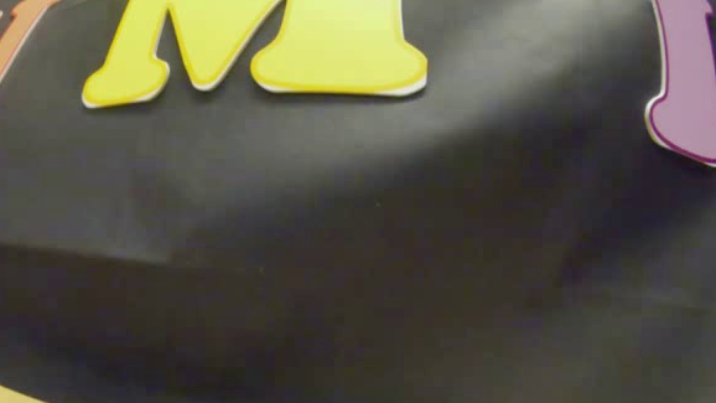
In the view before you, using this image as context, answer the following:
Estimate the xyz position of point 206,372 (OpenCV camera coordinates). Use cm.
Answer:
(-13.4, 16.6, 29.9)

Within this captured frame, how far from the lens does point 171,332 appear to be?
29.8cm

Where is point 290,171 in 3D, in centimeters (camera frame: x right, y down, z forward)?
(-5.1, -2.7, 30.1)

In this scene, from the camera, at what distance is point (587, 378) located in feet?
0.957

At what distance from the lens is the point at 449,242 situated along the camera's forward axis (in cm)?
30.1

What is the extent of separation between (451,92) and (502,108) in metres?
0.042

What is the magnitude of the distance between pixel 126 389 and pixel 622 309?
48.6 centimetres

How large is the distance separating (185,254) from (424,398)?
24.6cm

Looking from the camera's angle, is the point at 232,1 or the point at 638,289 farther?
the point at 232,1

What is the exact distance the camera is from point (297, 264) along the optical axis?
11.77 inches

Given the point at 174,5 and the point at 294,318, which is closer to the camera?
the point at 294,318

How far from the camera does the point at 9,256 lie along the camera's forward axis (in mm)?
295

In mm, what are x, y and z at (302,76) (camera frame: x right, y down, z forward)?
(-42, -119, 312)

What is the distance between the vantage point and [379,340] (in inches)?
11.81

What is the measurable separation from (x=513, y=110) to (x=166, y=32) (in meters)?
0.328

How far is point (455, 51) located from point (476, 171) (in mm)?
119

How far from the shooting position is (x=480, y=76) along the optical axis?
302 millimetres

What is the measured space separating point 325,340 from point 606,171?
11.53 inches

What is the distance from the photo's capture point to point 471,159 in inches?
11.76

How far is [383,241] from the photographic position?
30.0 cm
